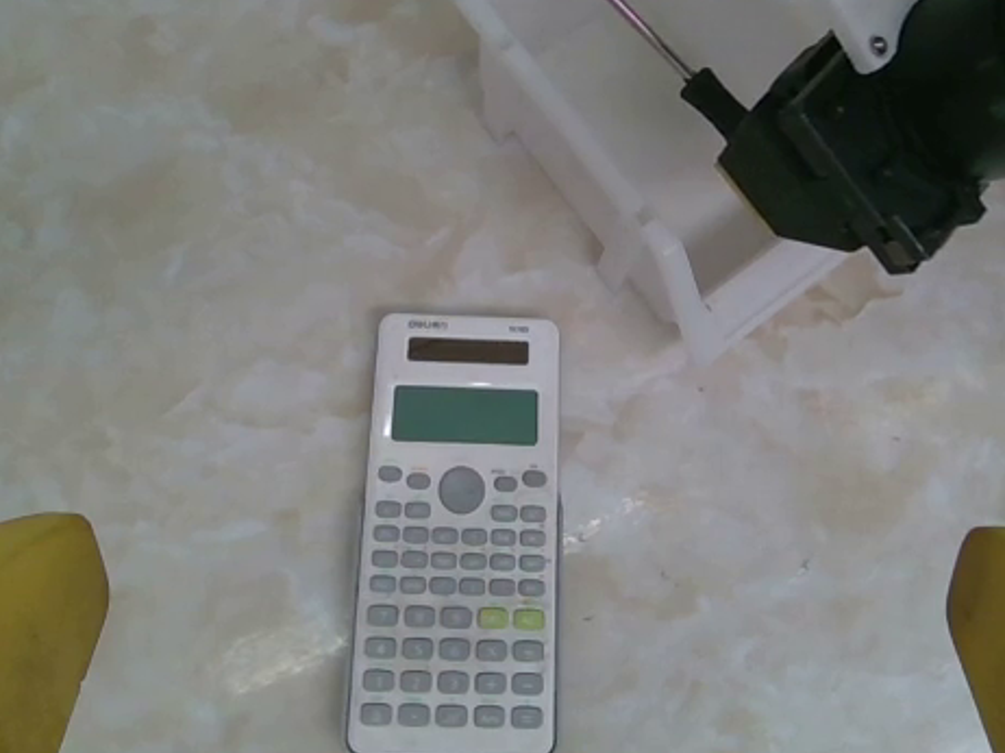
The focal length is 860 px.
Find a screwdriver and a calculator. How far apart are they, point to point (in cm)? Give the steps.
Screwdriver: at (705, 94), depth ≈ 30.2 cm
Calculator: at (455, 627), depth ≈ 32.8 cm
Difference in the image plane ≈ 21.9 cm
Depth difference = 32.8 - 30.2 = 2.6 cm
Total distance = √(difference in the image plane² + depth difference²) = √(21.9² + 2.6²) = 22.1 cm
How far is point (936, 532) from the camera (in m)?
0.362
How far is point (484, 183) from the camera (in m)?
0.403
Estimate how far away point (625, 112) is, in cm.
41.7
